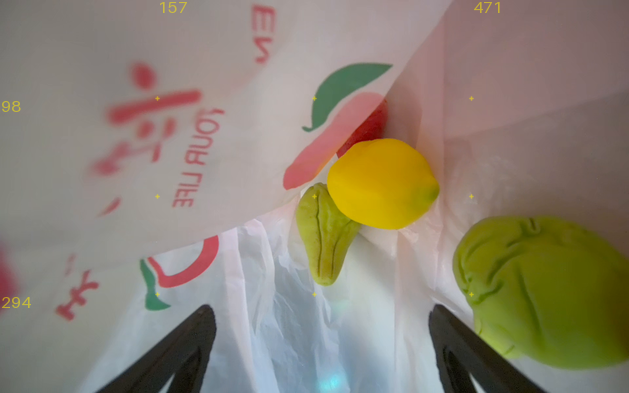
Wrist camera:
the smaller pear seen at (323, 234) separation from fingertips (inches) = 4
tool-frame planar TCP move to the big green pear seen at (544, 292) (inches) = right by 4 and up by 0
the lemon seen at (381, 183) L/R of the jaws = right
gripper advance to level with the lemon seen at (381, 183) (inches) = 3
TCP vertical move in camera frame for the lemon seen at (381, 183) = up
